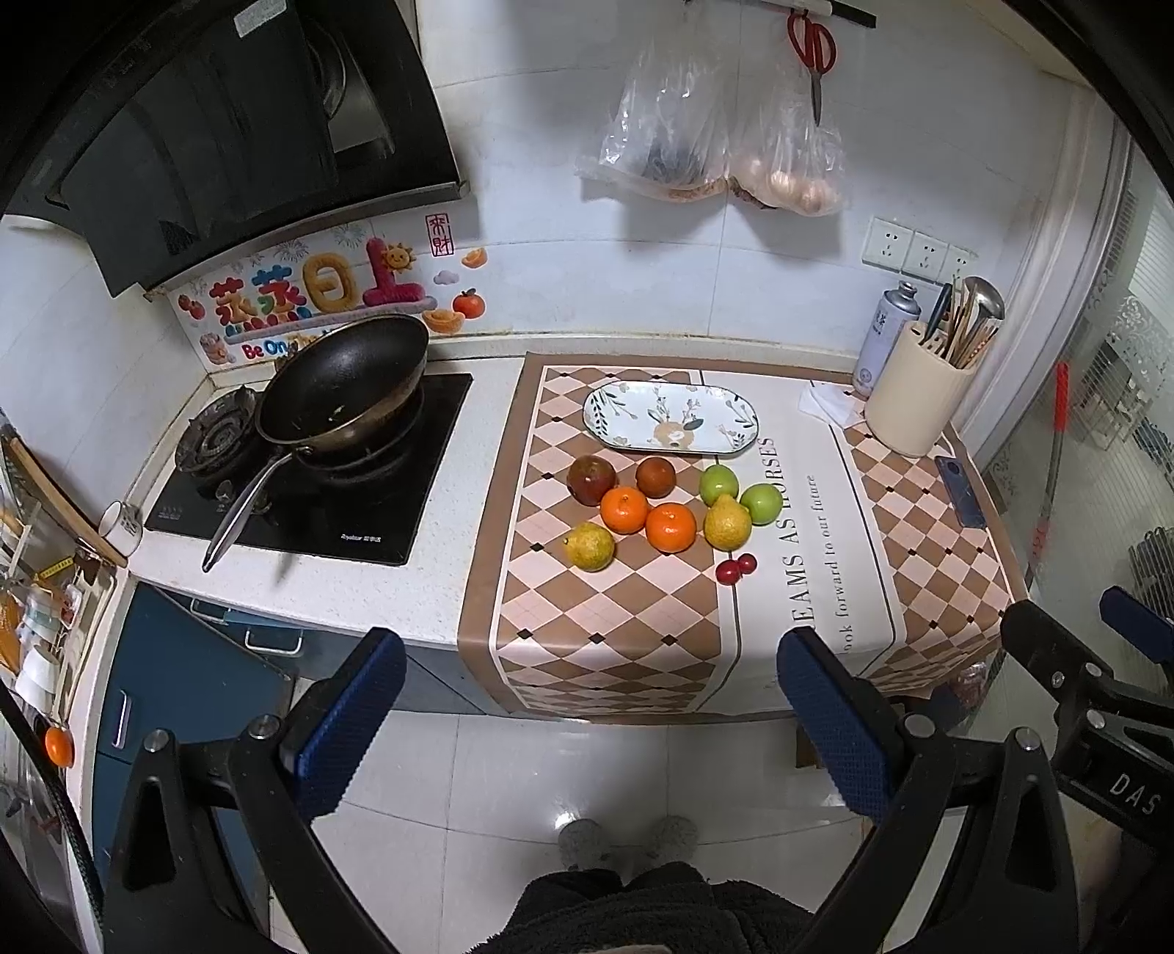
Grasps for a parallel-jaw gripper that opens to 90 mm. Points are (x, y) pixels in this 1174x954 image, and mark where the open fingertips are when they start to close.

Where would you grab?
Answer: [[709, 572], [760, 568]]

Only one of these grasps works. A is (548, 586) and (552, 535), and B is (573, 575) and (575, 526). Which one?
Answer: B

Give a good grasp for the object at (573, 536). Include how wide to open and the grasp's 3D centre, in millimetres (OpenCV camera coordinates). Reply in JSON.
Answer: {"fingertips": [[554, 550], [624, 550]], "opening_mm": 85, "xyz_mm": [-1, 64, 546]}

